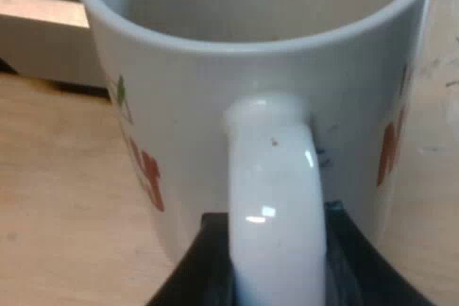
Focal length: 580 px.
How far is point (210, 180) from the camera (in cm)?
13.9
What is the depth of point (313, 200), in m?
0.098
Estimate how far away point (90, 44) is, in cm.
27.5
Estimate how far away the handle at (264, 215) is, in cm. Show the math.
Actual span ≈ 1.6 cm
Endpoints: (230, 217), (323, 214)
Span in the image = √((323 - 230)² + (217 - 214)²) = 93 px
Distance from the camera = focal length × actual span / span in the image = 580 × 1.6 / 93 = 10.0 cm
